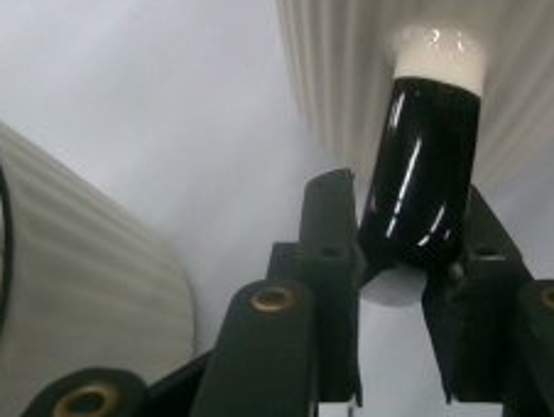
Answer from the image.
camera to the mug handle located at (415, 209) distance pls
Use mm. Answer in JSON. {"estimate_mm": 70}
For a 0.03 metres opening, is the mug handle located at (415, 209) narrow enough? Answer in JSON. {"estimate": true}
